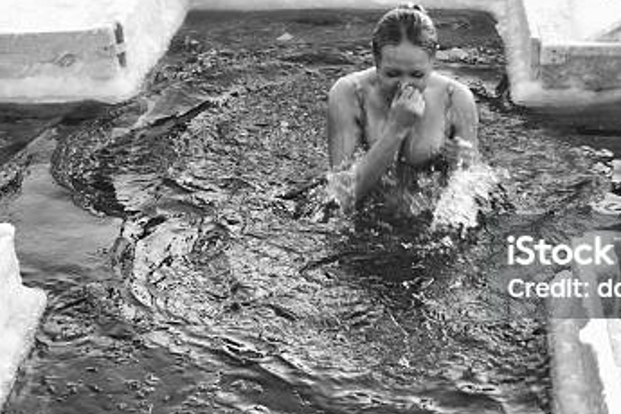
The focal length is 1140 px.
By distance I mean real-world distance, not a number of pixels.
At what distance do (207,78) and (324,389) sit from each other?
2832 mm

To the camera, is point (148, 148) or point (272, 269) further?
point (148, 148)

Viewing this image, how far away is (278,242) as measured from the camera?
4.78 meters

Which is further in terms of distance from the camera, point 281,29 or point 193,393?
point 281,29

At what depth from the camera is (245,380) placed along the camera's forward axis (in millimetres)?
4012

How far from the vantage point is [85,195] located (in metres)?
5.26

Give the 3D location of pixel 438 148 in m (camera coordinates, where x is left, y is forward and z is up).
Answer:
(-0.56, 5.01, 0.26)

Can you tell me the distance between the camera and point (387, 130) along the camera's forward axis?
451 centimetres

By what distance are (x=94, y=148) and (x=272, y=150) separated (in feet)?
2.88

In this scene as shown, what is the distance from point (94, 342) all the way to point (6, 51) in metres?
2.41

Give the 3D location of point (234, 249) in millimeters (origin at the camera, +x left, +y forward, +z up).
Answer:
(310, 4755, -173)

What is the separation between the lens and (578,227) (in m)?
4.83

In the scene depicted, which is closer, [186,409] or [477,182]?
[186,409]

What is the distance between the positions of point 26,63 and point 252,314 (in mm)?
2495

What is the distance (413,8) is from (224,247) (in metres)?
1.26

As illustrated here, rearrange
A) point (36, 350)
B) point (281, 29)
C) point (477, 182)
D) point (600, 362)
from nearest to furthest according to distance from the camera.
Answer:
point (600, 362) < point (36, 350) < point (477, 182) < point (281, 29)

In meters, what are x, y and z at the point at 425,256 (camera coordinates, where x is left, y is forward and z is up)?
(-0.47, 4.65, -0.20)

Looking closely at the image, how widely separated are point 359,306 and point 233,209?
94 centimetres

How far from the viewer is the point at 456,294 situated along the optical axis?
442 cm

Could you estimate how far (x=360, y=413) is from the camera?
383 centimetres

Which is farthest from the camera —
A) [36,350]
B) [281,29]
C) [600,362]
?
[281,29]

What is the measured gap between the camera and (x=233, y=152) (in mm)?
5555

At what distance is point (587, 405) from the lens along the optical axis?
3.63m
